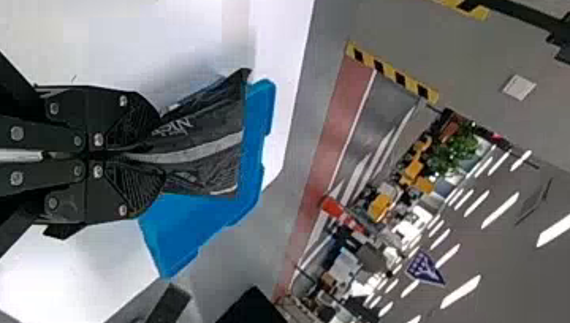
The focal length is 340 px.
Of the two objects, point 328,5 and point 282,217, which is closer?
point 328,5

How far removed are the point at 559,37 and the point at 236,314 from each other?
14.102 ft

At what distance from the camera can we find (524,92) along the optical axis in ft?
6.729

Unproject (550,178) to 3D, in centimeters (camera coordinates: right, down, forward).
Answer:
(390.8, 24.4, 516.3)

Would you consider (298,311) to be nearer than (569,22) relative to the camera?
No

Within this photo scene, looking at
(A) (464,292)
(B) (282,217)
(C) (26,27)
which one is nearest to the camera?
(C) (26,27)

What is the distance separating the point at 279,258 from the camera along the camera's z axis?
4.957 m

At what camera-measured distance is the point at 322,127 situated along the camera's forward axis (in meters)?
3.306

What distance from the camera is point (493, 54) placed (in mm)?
2057

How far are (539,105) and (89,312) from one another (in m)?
2.406

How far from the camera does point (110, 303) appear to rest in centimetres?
60.0

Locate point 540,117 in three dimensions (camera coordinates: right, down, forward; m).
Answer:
(1.508, -0.259, 2.057)

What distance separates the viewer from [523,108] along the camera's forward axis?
209.2 centimetres

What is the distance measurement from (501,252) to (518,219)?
0.615m

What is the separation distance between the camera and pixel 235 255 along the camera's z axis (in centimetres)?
342.4

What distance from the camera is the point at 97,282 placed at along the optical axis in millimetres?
537

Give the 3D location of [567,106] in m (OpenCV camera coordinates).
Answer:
(1.580, -0.307, 1.954)

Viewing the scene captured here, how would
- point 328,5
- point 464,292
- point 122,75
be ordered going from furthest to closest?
point 464,292 > point 328,5 > point 122,75

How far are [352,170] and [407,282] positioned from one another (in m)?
3.404

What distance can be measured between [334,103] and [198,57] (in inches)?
112.64

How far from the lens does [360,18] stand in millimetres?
2466

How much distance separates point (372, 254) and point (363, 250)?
6.98 inches

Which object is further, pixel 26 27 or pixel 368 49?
pixel 368 49
